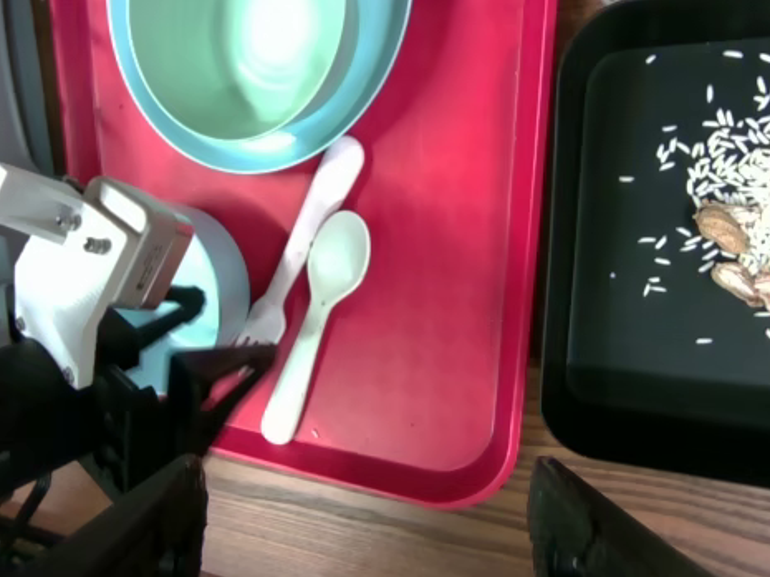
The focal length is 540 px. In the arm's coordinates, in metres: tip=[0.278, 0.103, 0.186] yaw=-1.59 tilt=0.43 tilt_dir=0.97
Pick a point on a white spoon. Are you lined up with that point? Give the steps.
White spoon: at (340, 254)
Spot straight below the gripper: (503, 284)
Offset right in the image ≈ -0.087 m
Offset up in the image ≈ 0.011 m
Image right, in the arm's axes = (cos(yaw), sin(yaw)) = (cos(-1.59), sin(-1.59)) = (-0.019, -1.000)
Image up, in the arm's axes = (-sin(yaw), cos(yaw)) = (1.000, -0.019)
Move = offset right × image right + offset up × image up = -0.087 × (-0.019, -1.000) + 0.011 × (1.000, -0.019) = (0.013, 0.087) m
New position = tip + move = (0.278, 0.103) + (0.013, 0.087) = (0.291, 0.190) m
Distance to move = √(0.013² + 0.087²) = 0.088 m
Lined up (within 0.02 m)? 0.088 ≥ 0.02, so no
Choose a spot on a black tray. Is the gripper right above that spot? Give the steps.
Black tray: at (737, 410)
Spot straight below the gripper: (503, 284)
Offset right in the image ≈ 0.108 m
Offset up in the image ≈ -0.050 m
Image right, in the arm's axes = (cos(yaw), sin(yaw)) = (cos(-1.59), sin(-1.59)) = (-0.019, -1.000)
Image up, in the arm's axes = (-sin(yaw), cos(yaw)) = (1.000, -0.019)
Move = offset right × image right + offset up × image up = 0.108 × (-0.019, -1.000) + (-0.050) × (1.000, -0.019) = (-0.052, -0.107) m
New position = tip + move = (0.278, 0.103) + (-0.052, -0.107) = (0.226, -0.004) m
Distance to move = √((-0.052)² + (-0.107)²) = 0.119 m
Lined up (within 0.02 m)? 0.119 ≥ 0.02, so no
